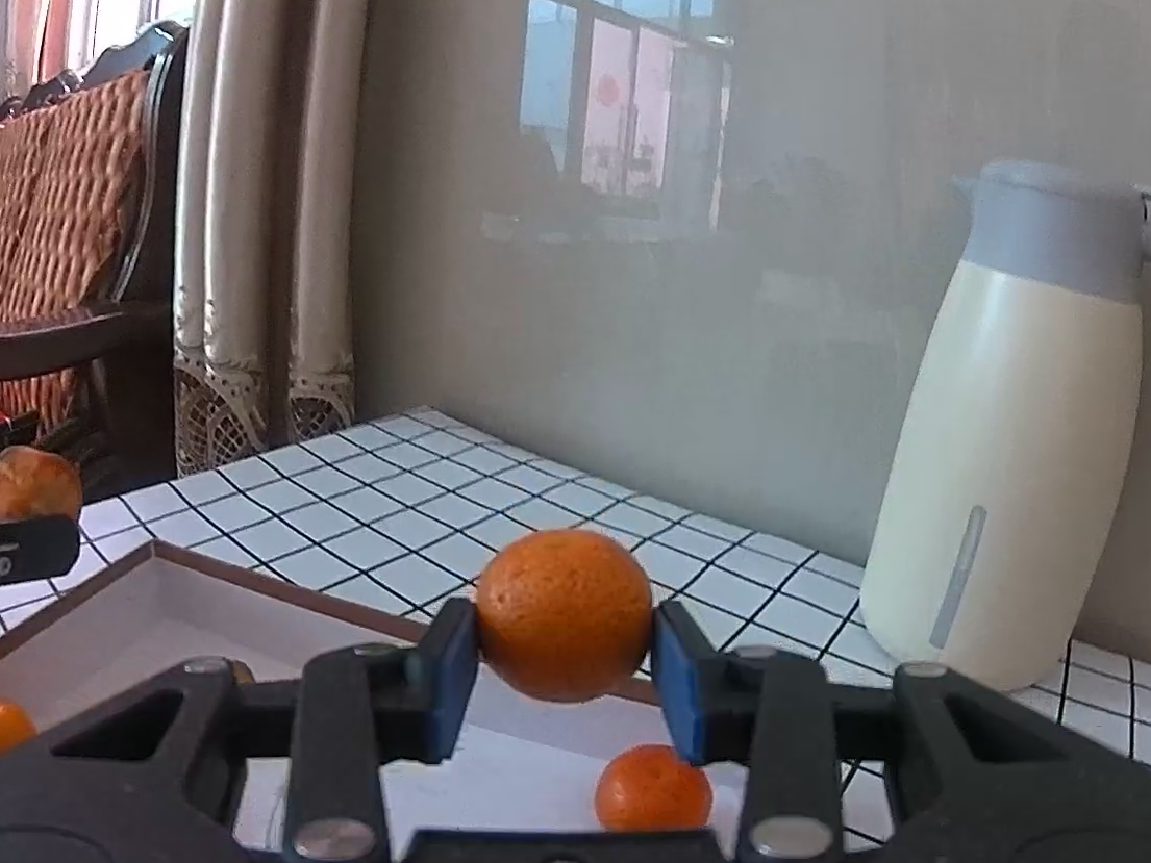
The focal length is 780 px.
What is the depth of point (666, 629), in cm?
12.7
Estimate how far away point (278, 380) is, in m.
0.724
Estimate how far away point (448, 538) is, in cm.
49.0
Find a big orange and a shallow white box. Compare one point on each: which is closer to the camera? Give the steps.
Big orange: at (564, 607), depth ≈ 13.6 cm
Shallow white box: at (529, 762), depth ≈ 30.2 cm
Comparison: 13.6 < 30.2
Closer: big orange
